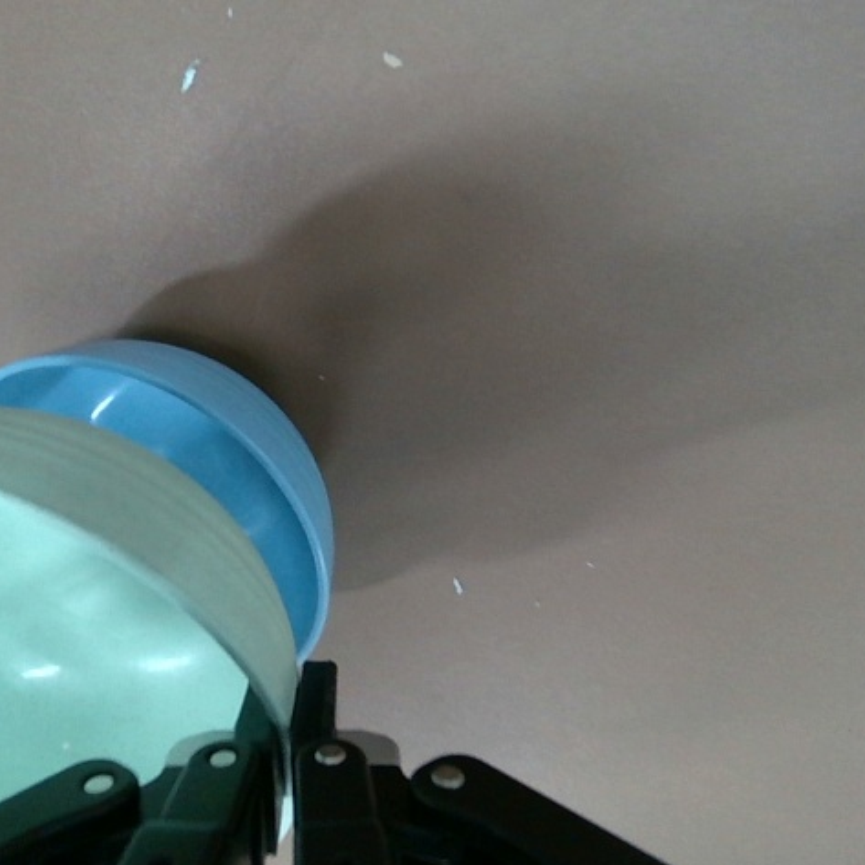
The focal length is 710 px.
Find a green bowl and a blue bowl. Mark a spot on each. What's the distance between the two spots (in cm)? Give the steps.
Green bowl: at (4, 598), depth ≈ 18.3 cm
Blue bowl: at (253, 447), depth ≈ 18.7 cm
Difference in the image plane ≈ 7.5 cm
Depth difference = 18.7 − 18.3 = 0.4 cm
Straight-line distance = √(difference in the image plane² + depth difference²) = √(7.5² + 0.4²) = 7.5 cm
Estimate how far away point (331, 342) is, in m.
0.235
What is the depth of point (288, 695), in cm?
13.0
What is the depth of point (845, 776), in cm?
26.6
